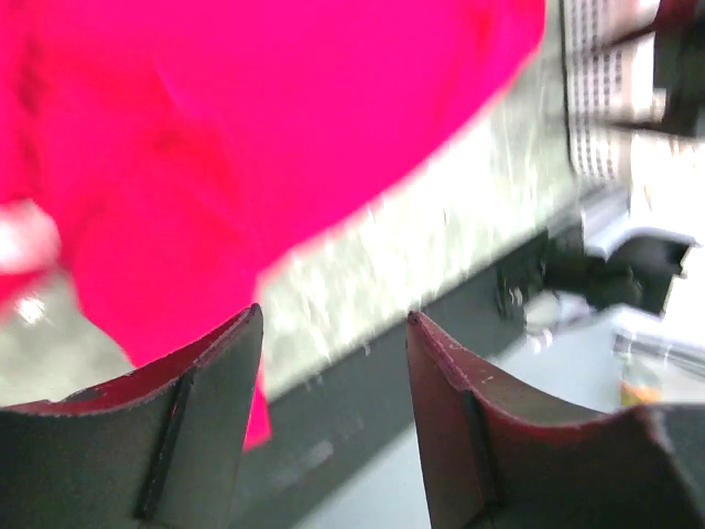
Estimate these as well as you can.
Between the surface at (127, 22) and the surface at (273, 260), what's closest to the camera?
surface at (127, 22)

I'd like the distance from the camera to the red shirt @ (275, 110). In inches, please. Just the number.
10.9

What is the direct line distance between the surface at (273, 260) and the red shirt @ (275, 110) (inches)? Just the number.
3.9

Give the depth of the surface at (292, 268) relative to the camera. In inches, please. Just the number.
12.3

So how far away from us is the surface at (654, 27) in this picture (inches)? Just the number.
10.7

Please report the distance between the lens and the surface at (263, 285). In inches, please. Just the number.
11.8

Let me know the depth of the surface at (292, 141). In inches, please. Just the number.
11.4

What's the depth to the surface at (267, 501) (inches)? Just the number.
12.9

